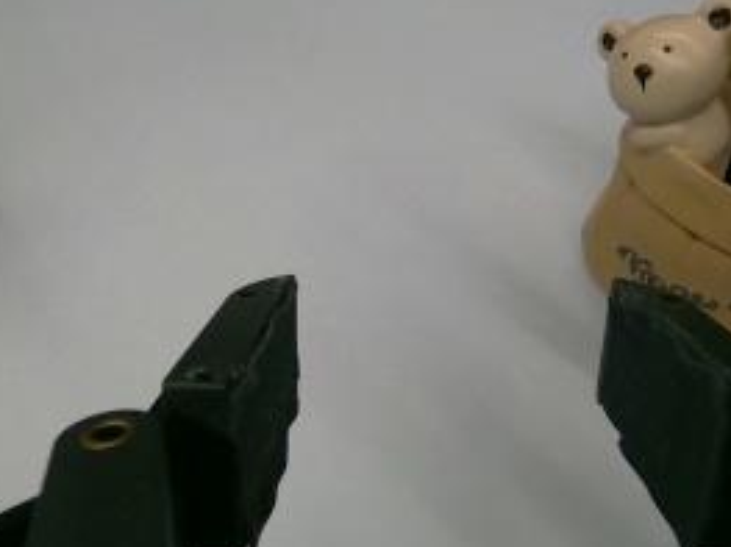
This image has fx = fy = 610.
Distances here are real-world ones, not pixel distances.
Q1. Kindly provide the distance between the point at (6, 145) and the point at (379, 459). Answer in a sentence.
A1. It comes to 27.4 centimeters.

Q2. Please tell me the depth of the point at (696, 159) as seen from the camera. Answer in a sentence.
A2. It's roughly 14.8 centimeters from the lens.

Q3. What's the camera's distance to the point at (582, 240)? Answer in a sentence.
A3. The camera is 20.9 centimeters from the point at (582, 240).

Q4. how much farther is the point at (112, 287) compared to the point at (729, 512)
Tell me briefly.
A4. Something like 18.9 centimeters.

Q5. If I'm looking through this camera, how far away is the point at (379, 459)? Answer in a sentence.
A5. I'd say 19.5 centimeters.

